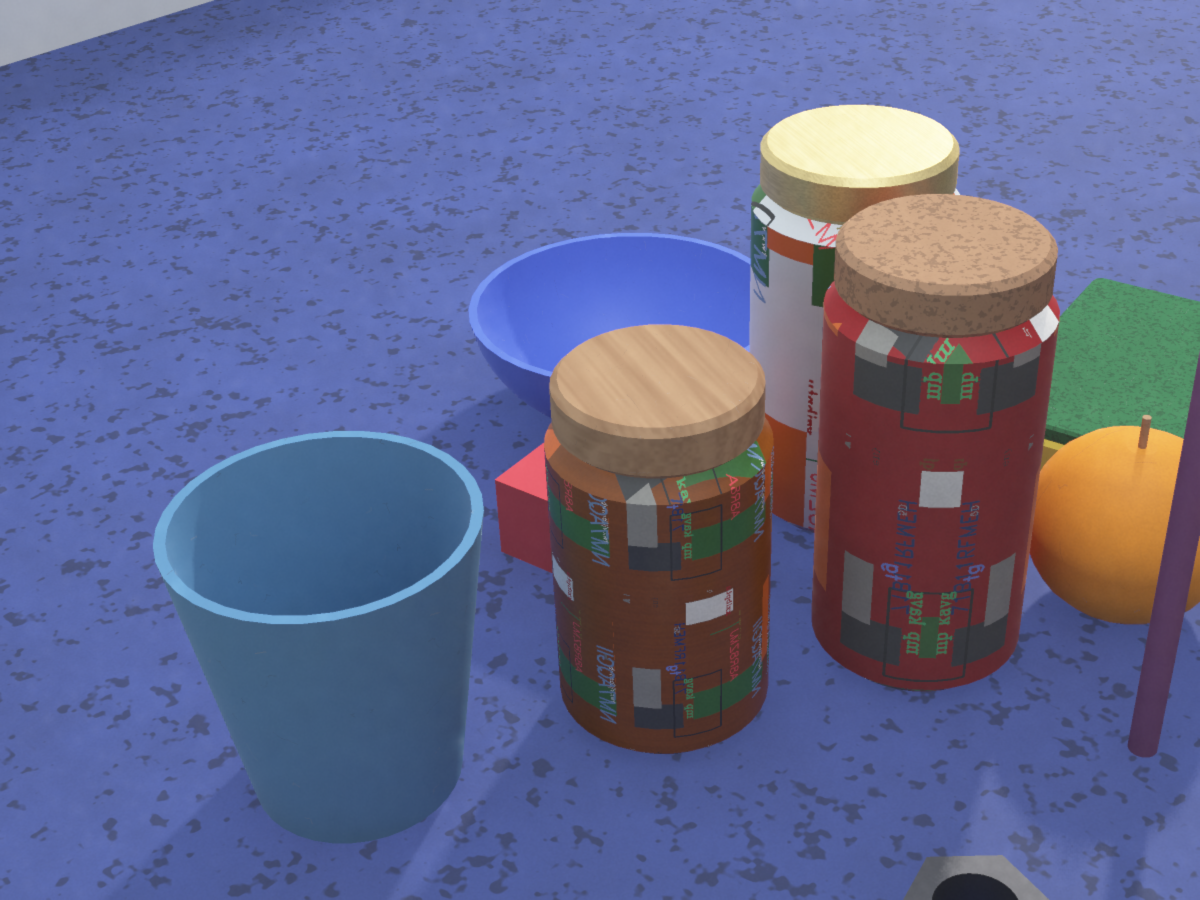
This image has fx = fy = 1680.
From where this photo was taken, how far away is the point at (175, 409)? [cm] Answer: about 63.3 centimeters
If I'm looking through this camera, how far away is the point at (907, 648)? [cm] Answer: about 47.1 centimeters
State how much farther from the camera the point at (488, 417) is than the point at (1177, 519). [cm] Answer: about 20.2 centimeters
